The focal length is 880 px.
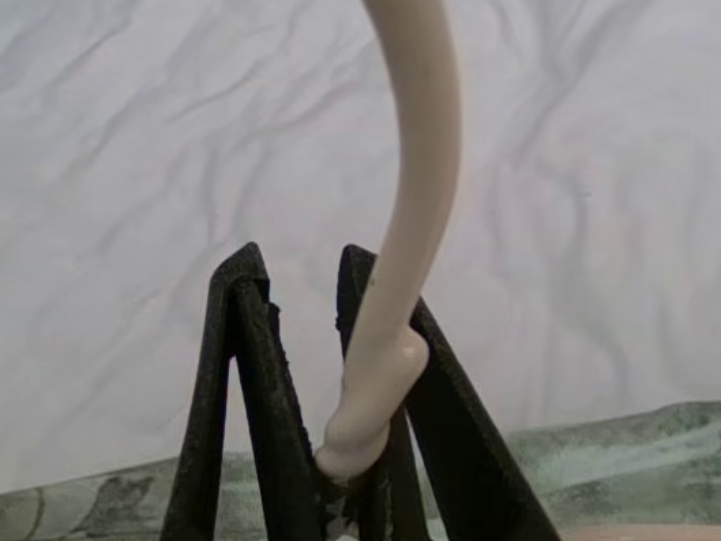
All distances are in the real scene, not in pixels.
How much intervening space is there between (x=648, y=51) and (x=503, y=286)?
16.7 centimetres

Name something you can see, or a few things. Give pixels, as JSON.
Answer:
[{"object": "hanger", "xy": [412, 157]}]

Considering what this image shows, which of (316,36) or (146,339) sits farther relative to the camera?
(316,36)

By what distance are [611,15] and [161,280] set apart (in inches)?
12.18

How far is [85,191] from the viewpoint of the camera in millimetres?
567

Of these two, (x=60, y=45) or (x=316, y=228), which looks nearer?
(x=316, y=228)

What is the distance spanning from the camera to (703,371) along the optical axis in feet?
1.429

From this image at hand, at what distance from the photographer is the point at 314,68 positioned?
1.893ft

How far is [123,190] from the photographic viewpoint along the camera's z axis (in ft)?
1.835

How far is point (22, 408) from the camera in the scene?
0.493 metres

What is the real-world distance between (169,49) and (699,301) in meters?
0.384

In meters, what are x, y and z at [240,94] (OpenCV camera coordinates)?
(-0.081, -0.117, 0.580)

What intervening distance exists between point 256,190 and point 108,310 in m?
0.117

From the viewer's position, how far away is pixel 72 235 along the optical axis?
0.549m

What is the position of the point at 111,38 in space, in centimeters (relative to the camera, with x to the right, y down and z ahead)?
(-18.6, -17.2, 63.7)

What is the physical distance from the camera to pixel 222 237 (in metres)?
0.528

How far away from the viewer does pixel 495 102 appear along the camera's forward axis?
0.533 m
